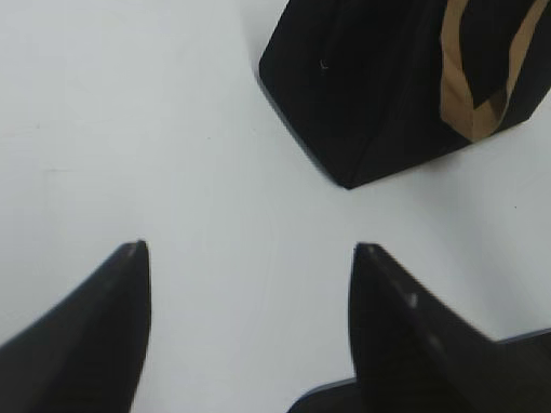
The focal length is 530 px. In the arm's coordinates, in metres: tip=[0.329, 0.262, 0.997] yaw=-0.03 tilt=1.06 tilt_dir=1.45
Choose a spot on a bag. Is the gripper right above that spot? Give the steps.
Bag: pixel (402, 57)
Going straight down, the gripper lands: below the picture
Gap right in the picture ≈ 0.119 m
Gap up in the picture ≈ 0.216 m
Picture right, in the arm's axes = (cos(yaw), sin(yaw)) = (cos(-0.03), sin(-0.03)) = (1.000, -0.030)
Picture up, in the arm's axes = (-sin(yaw), cos(yaw)) = (0.030, 1.000)
Move = gap right × picture right + gap up × picture up = 0.119 × (1.000, -0.030) + 0.216 × (0.030, 1.000) = (0.125, 0.212) m
New position = tip + move = (0.329, 0.262) + (0.125, 0.212) = (0.454, 0.474) m
Length of the move = √(0.125² + 0.212²) = 0.246 m
Lined up (within 0.02 m)? 0.246 ≥ 0.02, so no
